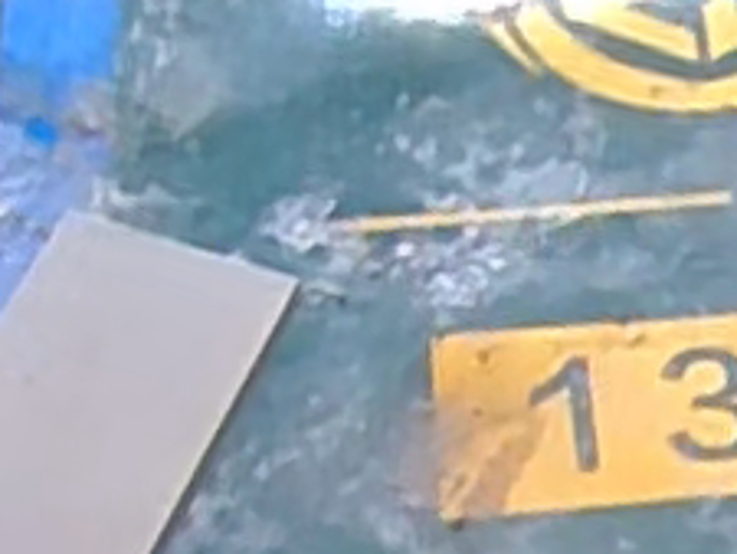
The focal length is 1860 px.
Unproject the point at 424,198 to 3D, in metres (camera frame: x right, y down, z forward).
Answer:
(0.019, -0.027, 0.640)

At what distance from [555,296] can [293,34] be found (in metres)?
0.152

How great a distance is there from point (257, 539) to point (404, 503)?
47 millimetres

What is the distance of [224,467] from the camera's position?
573 mm

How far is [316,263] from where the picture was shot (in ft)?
2.055

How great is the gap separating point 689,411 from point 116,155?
222mm

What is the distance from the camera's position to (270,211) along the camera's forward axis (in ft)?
2.106

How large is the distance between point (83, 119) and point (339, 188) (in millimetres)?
97

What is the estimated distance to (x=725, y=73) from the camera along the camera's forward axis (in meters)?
0.658

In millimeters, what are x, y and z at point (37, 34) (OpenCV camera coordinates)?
(-121, -90, 702)

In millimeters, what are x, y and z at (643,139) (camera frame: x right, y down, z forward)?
(96, -48, 644)

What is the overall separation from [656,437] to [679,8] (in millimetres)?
184

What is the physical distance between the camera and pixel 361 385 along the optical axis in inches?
23.42

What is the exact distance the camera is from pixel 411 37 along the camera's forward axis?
682 mm

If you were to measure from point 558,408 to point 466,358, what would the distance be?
3.5 centimetres

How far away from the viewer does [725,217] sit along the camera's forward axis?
618 mm

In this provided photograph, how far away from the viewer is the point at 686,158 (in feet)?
2.085

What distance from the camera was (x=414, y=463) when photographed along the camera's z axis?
58.0 centimetres
